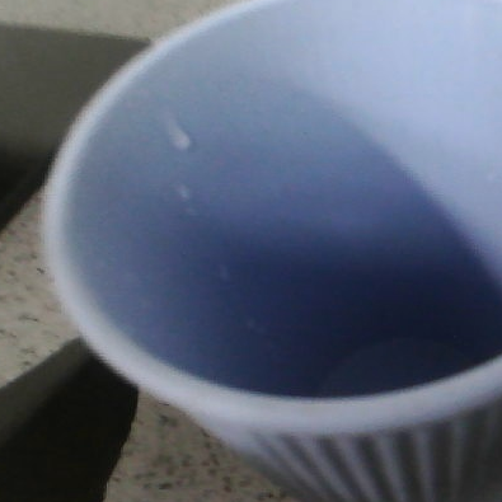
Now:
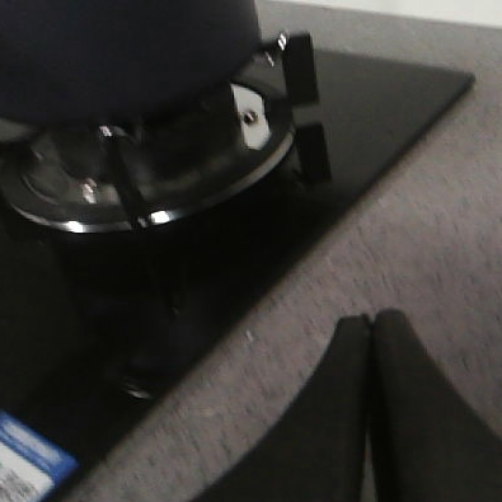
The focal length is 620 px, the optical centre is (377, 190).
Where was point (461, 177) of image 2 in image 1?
hidden
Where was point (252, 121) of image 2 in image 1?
out of view
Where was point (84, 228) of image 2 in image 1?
out of view
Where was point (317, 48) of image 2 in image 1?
out of view
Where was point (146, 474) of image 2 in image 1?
out of view
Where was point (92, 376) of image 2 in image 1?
out of view
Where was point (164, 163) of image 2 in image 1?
out of view
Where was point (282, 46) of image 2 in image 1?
out of view
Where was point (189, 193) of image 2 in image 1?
out of view
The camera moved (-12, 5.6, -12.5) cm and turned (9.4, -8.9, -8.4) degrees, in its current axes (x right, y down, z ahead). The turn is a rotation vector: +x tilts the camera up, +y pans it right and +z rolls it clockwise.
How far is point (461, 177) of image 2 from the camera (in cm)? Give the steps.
In image 1: hidden, so can't triangulate
Depth ~ 35.8 cm
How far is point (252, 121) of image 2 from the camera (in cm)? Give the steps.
In image 1: out of view, so can't triangulate
Depth ~ 40.3 cm
